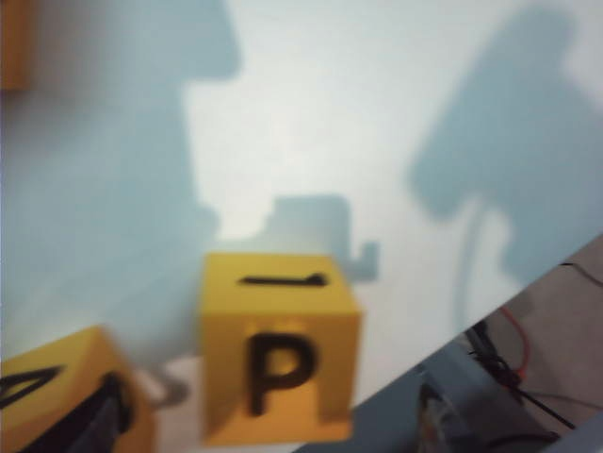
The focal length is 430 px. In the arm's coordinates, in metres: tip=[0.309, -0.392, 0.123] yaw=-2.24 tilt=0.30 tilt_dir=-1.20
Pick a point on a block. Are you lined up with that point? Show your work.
Block: at (279, 315)
Where the gripper would land: (260, 324)
Error right in the image ≈ 0.006 m
Error up in the image ≈ 0.002 m
Image right, in the arm's axes = (cos(yaw), sin(yaw)) = (cos(-2.24), sin(-2.24)) = (-0.620, -0.784)
Image up, in the arm's axes = (-sin(yaw), cos(yaw)) = (0.784, -0.620)
Move = error right × image right + error up × image up = 0.006 × (-0.620, -0.784) + 0.002 × (0.784, -0.620) = (-0.002, -0.006) m
Goal = tip + move = (0.309, -0.392) + (-0.002, -0.006) = (0.307, -0.398) m
Distance to move = √((-0.002)² + (-0.006)²) = 0.006 m
Lined up (within 0.02 m)? 0.006 < 0.02, so yes
